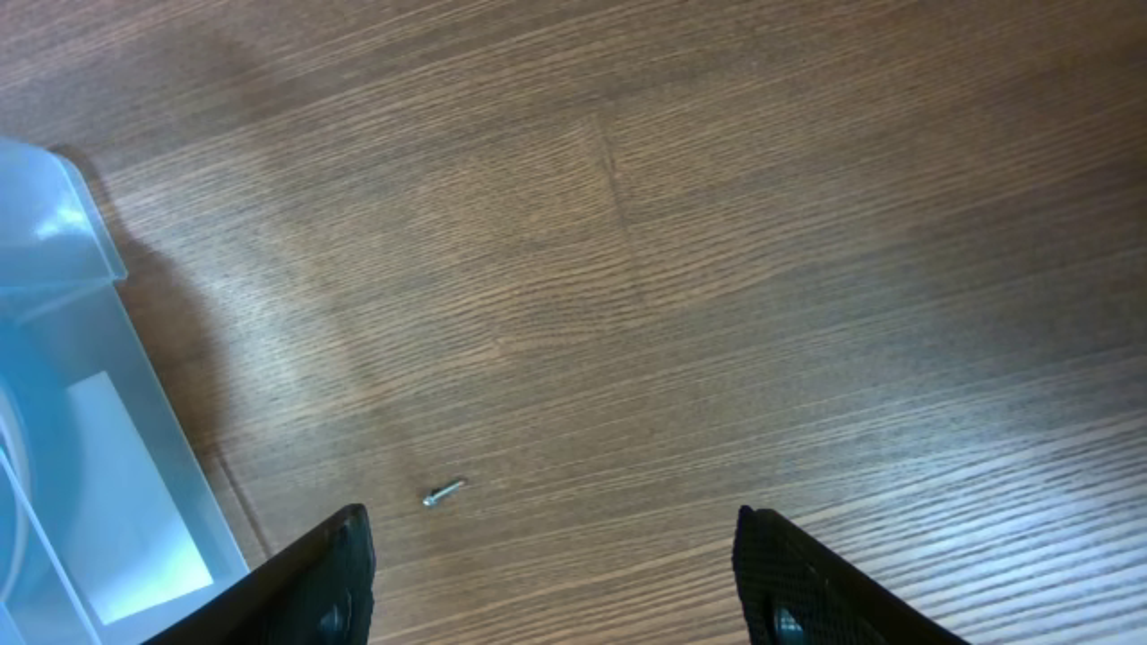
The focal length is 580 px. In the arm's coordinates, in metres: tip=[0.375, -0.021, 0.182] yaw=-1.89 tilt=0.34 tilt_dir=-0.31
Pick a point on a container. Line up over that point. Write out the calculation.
Container: at (120, 554)
Spot straight below the gripper: (572, 357)
Error right in the image ≈ -0.236 m
Error up in the image ≈ -0.105 m
Image right, in the arm's axes = (cos(yaw), sin(yaw)) = (cos(-1.89), sin(-1.89)) = (-0.314, -0.949)
Image up, in the arm's axes = (-sin(yaw), cos(yaw)) = (0.949, -0.314)
Move = error right × image right + error up × image up = -0.236 × (-0.314, -0.949) + (-0.105) × (0.949, -0.314) = (-0.026, 0.257) m
New position = tip + move = (0.375, -0.021) + (-0.026, 0.257) = (0.349, 0.236) m
Distance to move = √((-0.026)² + 0.257²) = 0.258 m
Lined up before moving (within 0.02 m)? 0.258 ≥ 0.02, so no
